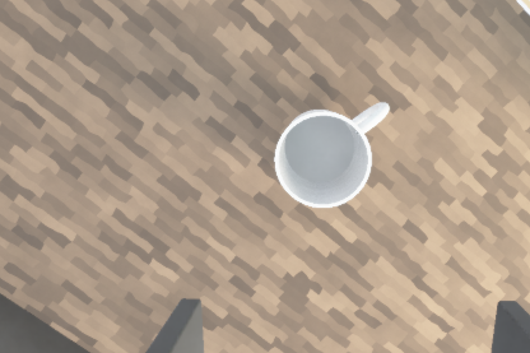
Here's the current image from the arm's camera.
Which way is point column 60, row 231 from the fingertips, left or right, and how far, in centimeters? It comes to 29.7 centimeters to the left.
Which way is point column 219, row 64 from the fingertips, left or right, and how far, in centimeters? It comes to 10.9 centimeters to the left.
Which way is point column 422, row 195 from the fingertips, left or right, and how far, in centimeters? It comes to 11.3 centimeters to the right.
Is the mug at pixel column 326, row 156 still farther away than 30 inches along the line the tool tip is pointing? No.
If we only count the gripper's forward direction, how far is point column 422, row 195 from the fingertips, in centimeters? Close to 33.4 centimeters.
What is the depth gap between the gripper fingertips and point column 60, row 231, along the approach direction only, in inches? Approximately 12.8 inches.
